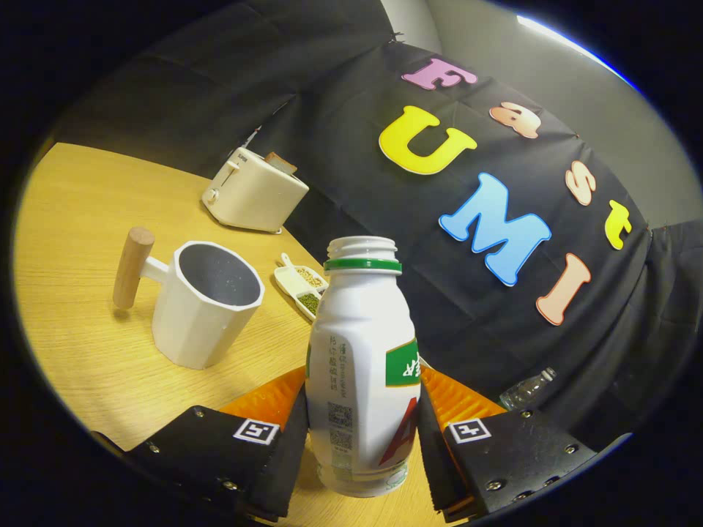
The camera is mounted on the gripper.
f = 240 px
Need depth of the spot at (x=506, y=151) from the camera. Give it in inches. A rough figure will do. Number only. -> 25
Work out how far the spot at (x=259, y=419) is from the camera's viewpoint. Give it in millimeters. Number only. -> 75
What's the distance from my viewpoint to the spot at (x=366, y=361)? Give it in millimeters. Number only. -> 89
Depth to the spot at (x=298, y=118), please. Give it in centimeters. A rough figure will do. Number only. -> 87
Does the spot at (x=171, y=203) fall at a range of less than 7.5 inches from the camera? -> no
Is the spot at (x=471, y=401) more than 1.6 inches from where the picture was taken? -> yes
